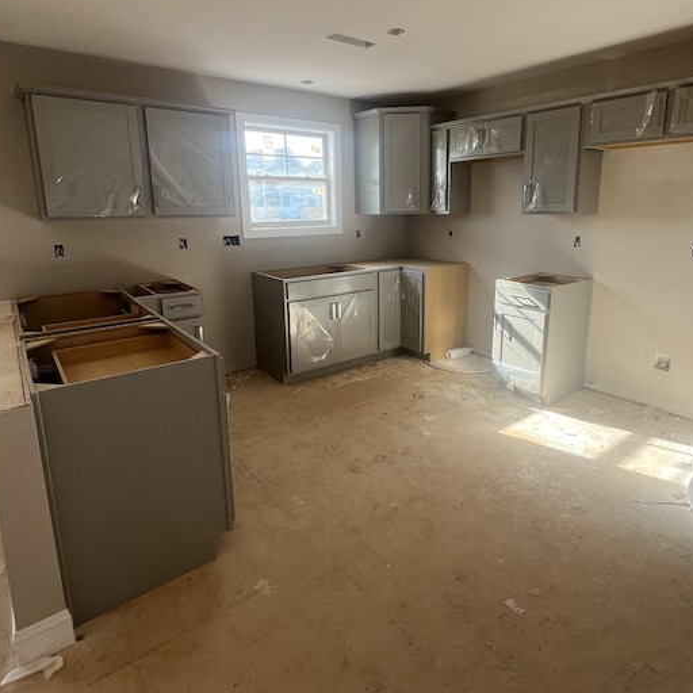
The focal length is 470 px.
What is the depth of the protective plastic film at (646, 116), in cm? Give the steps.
Endpoints: (652, 90), (642, 137)
Actual span ≈ 30.4 cm
Span in the image = √((652 - 642)² + (137 - 90)²) = 48 px
Distance = focal length × actual span / span in the image = 470 × 30.4 / 48 = 297.7 cm
